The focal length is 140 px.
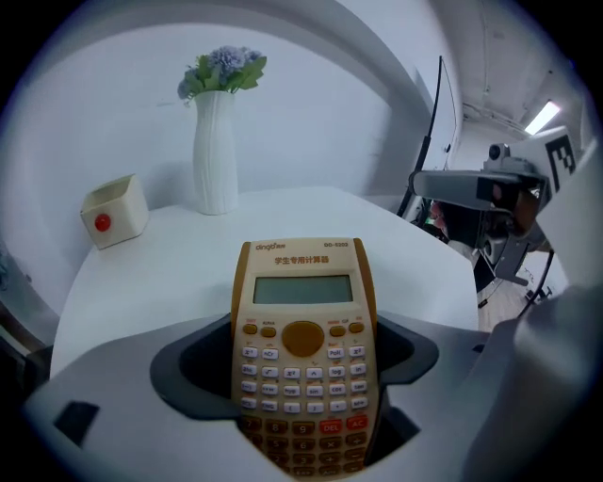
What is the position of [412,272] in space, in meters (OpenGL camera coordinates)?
(0.190, -0.055, -0.206)

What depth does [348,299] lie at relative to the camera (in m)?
0.093

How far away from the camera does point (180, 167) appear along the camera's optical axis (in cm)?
33.9

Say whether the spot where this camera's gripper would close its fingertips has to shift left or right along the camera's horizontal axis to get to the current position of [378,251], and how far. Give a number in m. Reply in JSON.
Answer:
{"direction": "right", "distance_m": 0.132}

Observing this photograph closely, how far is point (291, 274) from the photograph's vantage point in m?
0.102

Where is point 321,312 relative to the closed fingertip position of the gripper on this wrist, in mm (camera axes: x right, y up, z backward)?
(5, 5, 20)

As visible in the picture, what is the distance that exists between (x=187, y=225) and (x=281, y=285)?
256mm

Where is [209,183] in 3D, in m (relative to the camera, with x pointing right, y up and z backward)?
(-0.176, 0.110, -0.233)

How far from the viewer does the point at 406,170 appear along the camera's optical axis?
4.011ft

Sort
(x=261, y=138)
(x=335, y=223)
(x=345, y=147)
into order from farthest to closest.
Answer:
(x=345, y=147) → (x=261, y=138) → (x=335, y=223)

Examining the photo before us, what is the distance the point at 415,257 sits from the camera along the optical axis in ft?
0.802

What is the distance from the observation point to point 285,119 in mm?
438

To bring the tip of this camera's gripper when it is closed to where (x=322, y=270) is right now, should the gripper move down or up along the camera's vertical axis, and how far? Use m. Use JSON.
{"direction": "up", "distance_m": 0.031}

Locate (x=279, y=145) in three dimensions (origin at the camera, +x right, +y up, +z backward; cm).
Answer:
(-8.8, 37.2, -49.0)

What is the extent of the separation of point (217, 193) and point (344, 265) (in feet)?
0.901

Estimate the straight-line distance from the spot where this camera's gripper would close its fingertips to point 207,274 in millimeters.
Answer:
136

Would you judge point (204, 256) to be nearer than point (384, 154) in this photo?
Yes

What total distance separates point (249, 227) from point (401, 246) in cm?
31.9

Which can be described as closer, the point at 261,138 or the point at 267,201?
the point at 267,201

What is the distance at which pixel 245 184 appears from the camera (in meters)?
0.507

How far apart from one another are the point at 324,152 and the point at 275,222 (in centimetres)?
54.6

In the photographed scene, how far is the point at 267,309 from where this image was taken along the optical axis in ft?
0.306

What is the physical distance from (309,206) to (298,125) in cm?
38.9

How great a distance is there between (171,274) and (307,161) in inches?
25.34

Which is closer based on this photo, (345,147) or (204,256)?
(204,256)

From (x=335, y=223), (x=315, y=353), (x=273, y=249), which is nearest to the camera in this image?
(x=315, y=353)

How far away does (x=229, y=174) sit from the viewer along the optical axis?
255mm
